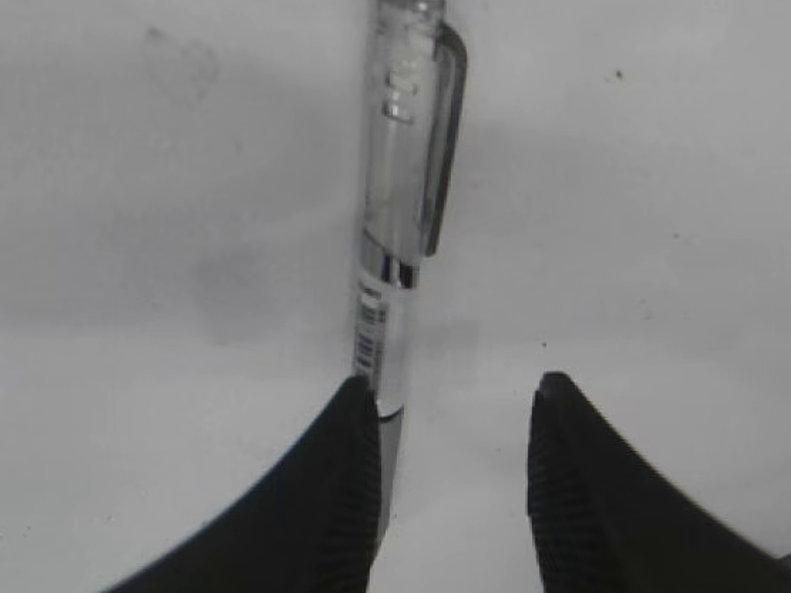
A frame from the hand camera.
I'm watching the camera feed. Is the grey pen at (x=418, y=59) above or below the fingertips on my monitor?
Above

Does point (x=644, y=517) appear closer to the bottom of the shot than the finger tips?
Yes

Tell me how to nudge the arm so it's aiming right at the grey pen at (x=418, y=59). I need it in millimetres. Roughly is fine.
Left by 5 mm, up by 55 mm

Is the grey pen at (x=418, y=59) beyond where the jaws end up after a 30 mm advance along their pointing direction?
No

